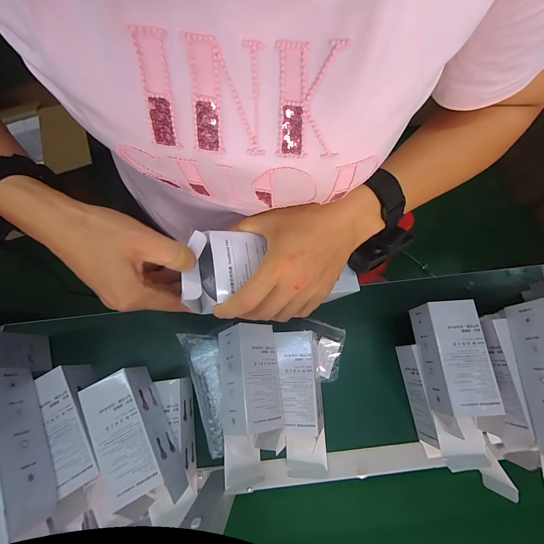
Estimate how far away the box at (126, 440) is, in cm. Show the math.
Opposite edges: (134, 367), (175, 503)
Real span ≈ 20.8 cm
Span in pixels = √((175 - 134)² + (503 - 367)²) = 142 px
Focal length ≈ 270 px
Depth = focal length · real span / span in pixels = 270 · 20.8 / 142 = 39.5 cm
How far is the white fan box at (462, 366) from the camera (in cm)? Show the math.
Opposite edges: (440, 301), (469, 417)
Real span ≈ 18.8 cm
Span in pixels = √((469 - 440)² + (417 - 301)²) = 120 px
Depth = focal length · real span / span in pixels = 270 · 18.8 / 120 = 42.3 cm
